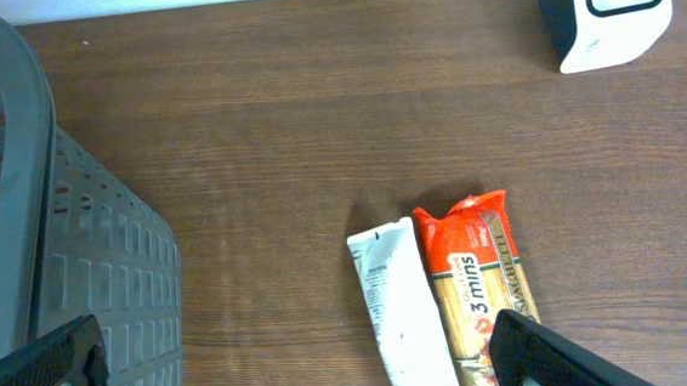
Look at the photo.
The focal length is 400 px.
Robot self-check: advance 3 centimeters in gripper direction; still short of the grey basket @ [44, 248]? yes
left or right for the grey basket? left
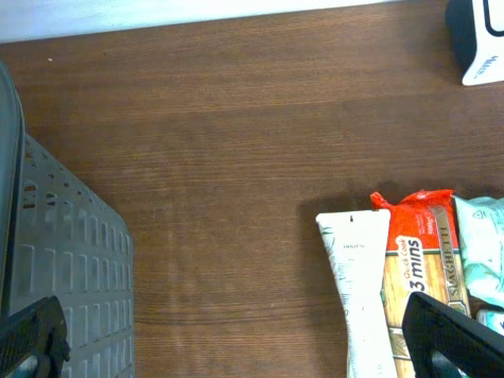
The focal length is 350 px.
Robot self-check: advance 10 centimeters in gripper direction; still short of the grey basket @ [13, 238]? no
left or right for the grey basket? left
